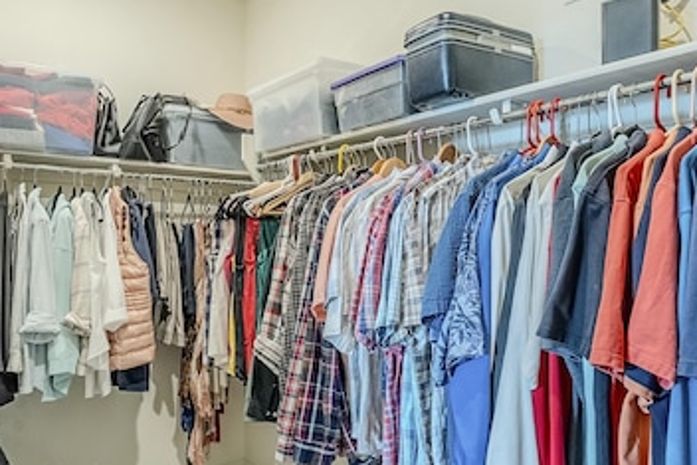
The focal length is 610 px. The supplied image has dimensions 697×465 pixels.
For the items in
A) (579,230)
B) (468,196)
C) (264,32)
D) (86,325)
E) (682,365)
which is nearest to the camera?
(682,365)

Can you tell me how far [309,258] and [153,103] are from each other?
136 centimetres

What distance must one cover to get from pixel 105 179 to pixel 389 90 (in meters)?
1.62

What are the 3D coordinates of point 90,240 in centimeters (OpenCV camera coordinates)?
(-103, 3, 246)

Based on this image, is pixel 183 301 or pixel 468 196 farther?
pixel 183 301

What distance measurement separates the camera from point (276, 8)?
3215 millimetres

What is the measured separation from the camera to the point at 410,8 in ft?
7.80

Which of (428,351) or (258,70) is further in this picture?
(258,70)

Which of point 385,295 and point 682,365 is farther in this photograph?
point 385,295

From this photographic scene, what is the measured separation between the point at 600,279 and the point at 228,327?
172 cm

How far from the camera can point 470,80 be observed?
1731 mm

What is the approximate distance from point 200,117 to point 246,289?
962mm

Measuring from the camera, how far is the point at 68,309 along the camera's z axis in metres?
2.41

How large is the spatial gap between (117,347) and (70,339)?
0.18 metres

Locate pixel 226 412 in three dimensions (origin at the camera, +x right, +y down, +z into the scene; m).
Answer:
(-0.67, 1.00, 3.40)

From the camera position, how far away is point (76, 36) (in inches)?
116

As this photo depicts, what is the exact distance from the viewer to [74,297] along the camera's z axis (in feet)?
7.88

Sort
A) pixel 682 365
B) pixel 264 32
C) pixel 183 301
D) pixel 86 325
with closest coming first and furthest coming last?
pixel 682 365 → pixel 86 325 → pixel 183 301 → pixel 264 32

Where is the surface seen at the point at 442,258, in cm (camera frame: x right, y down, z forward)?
(21, 6, 136)

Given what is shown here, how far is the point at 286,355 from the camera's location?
1.88 meters

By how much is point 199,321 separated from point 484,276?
1745 millimetres

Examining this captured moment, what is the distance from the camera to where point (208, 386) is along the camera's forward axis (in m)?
2.71

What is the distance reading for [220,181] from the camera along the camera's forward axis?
3163 mm
